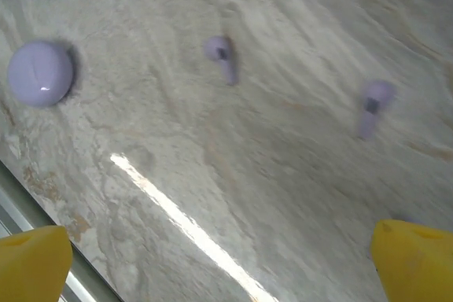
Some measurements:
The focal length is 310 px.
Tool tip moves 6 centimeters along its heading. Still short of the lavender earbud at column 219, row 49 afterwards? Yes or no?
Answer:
Yes
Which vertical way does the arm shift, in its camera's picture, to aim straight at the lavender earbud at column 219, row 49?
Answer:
Up
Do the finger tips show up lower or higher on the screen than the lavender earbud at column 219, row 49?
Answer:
Lower
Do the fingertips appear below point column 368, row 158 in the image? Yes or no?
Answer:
Yes
